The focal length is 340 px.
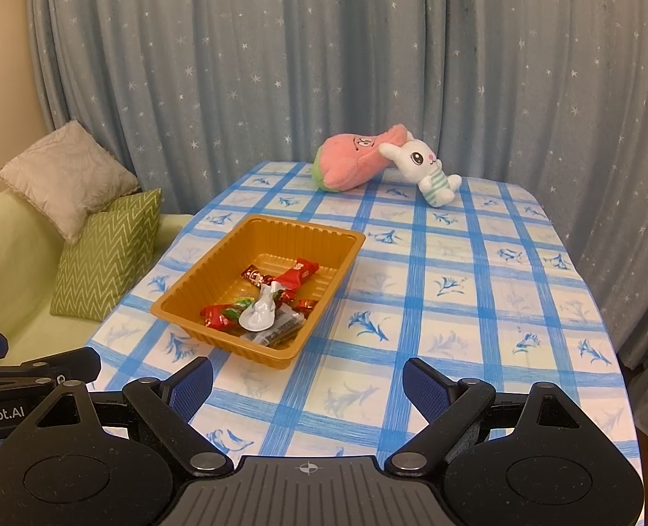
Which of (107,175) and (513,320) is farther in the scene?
(107,175)

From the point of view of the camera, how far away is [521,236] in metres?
0.64

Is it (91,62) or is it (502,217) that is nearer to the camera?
(502,217)

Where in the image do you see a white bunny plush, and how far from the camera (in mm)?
(426, 169), 698 mm

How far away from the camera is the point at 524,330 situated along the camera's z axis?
438mm

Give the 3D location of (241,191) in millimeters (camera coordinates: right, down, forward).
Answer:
(-208, -185, 846)

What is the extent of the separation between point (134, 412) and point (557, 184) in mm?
1141

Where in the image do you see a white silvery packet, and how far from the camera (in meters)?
(259,314), 0.440 meters

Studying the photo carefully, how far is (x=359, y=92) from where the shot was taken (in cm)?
94.5

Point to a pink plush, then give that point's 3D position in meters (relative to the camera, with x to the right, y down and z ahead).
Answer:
[355, 160], at (0.071, -0.229, 0.743)

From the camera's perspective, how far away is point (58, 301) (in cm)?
91.7

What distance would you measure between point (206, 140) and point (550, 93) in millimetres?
1092

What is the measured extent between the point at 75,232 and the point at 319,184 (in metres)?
0.83

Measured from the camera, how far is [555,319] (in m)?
0.45

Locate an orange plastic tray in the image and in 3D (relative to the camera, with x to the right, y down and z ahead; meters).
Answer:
(199, 279), at (-0.182, 0.024, 0.481)

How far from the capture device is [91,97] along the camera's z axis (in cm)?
103.1

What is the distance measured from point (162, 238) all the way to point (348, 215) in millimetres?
770

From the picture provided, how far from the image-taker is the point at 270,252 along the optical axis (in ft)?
1.99

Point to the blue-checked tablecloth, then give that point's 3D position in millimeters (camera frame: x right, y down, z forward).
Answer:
(447,284), at (200, 33, 532)

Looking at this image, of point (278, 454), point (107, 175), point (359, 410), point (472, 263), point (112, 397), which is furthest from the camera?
point (107, 175)

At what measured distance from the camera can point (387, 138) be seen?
28.36 inches

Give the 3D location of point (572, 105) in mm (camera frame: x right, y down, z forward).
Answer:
(710, -456, 705)
